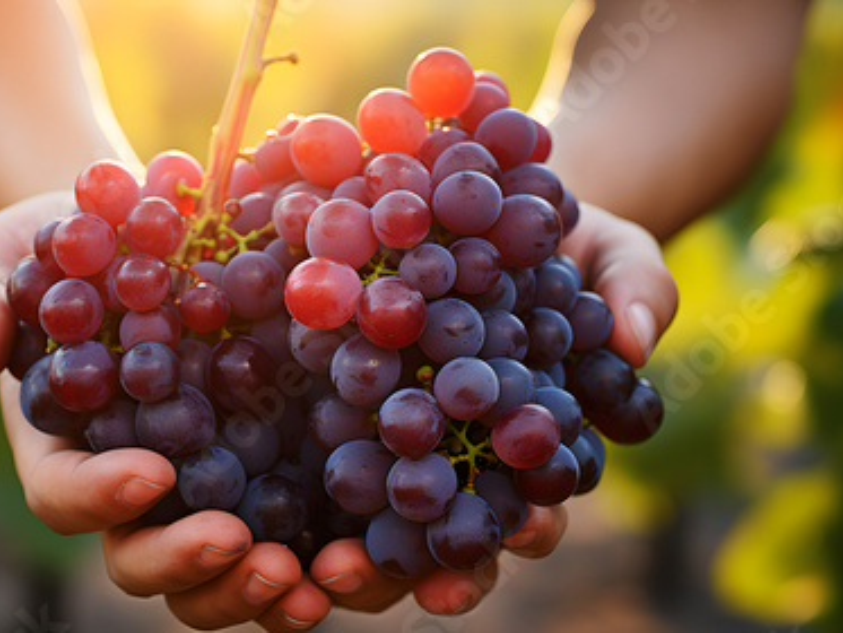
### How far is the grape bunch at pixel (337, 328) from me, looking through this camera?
33.5 cm

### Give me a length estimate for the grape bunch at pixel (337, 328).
18.0 cm

